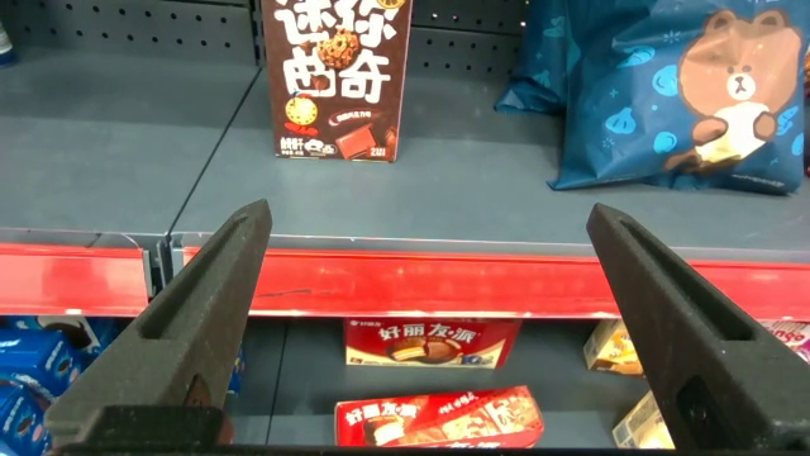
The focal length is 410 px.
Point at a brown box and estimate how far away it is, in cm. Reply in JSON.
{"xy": [336, 76], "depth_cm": 27.4}
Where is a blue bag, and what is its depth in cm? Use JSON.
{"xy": [670, 88], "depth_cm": 28.0}
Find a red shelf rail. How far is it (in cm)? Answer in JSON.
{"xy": [405, 281], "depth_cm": 25.1}
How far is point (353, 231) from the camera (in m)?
0.254
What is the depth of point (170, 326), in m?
0.078
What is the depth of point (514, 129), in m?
0.398
